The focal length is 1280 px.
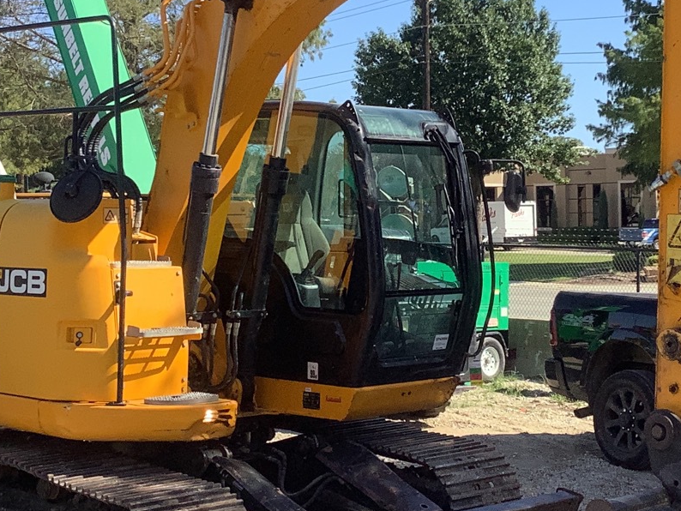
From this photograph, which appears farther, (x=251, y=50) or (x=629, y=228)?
(x=629, y=228)

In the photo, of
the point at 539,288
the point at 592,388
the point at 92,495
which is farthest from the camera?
the point at 539,288

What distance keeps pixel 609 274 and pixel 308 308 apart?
25.5 m

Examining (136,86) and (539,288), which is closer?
(136,86)

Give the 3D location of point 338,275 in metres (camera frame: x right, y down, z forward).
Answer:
(-0.01, 0.10, 6.83)

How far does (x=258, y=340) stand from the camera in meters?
7.04

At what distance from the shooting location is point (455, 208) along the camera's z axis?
7.22 m

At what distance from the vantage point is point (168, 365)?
21.3ft

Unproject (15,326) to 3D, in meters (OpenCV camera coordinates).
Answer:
(-1.66, 0.36, 6.72)

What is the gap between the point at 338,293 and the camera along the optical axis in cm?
682

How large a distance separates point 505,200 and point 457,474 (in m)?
1.83

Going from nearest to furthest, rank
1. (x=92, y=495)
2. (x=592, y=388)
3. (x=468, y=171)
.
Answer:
(x=92, y=495) < (x=468, y=171) < (x=592, y=388)

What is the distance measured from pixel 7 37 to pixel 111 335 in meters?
28.0

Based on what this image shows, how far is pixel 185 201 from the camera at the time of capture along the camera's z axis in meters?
6.73

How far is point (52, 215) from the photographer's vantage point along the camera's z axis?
656 centimetres

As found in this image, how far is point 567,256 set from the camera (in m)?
40.4

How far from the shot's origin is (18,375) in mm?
6704

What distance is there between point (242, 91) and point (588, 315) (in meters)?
5.24

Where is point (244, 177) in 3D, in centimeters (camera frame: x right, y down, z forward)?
(-53, -44, 713)

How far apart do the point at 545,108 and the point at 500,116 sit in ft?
5.89

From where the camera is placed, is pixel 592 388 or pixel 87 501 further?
pixel 592 388

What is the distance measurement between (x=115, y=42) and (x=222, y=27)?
21.8 inches

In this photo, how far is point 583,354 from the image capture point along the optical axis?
35.7 ft
